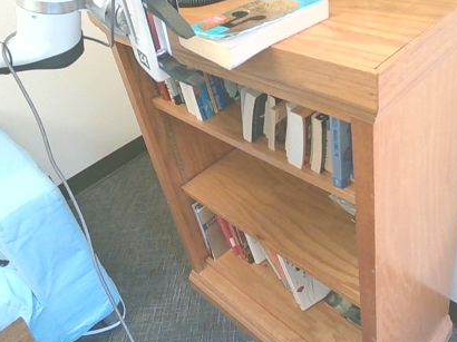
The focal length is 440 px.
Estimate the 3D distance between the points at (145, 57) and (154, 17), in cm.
11.6
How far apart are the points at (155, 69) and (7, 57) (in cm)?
21.5
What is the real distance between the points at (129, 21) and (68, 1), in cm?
9.7
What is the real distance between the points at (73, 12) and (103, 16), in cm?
5.4
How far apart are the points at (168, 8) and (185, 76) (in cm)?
10.2
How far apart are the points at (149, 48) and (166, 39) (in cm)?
3.0
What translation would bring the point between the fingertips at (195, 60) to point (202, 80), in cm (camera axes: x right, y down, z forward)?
0.5, 2.5, 3.2
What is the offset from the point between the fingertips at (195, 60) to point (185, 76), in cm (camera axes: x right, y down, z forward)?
-2.1, 1.8, 3.8
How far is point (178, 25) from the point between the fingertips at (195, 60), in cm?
5.5
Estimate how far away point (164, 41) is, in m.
0.69
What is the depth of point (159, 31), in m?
0.68
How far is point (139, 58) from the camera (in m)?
0.74
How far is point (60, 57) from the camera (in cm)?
71.3
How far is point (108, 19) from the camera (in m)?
0.68
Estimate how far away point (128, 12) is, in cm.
66.5
